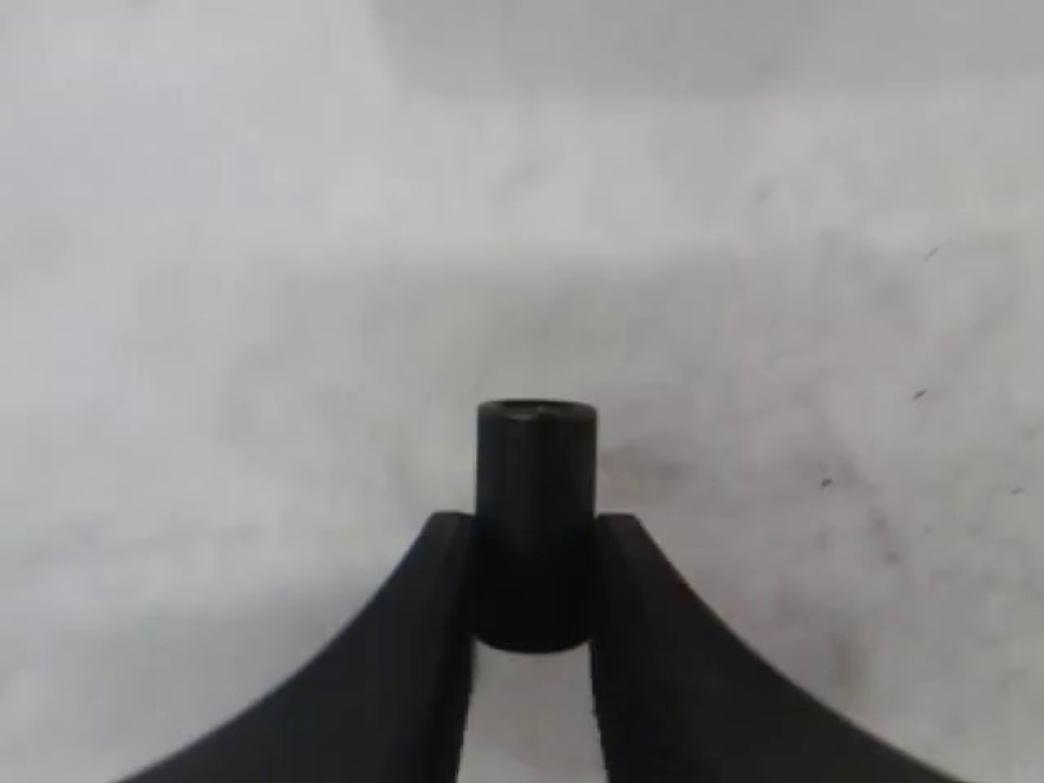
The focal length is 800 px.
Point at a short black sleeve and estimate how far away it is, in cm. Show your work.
Location: (537, 491)
Opposite edges: (476, 524), (592, 528)
Size in the image = √((592 − 476)² + (528 − 524)²) = 116 px
Actual size ≈ 1.6 cm
Depth = focal length × actual size ÷ size in the image = 800 × 1.6 ÷ 116 = 11.0 cm
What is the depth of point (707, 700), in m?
0.071
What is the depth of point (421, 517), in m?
0.155
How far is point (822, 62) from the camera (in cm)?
17.2
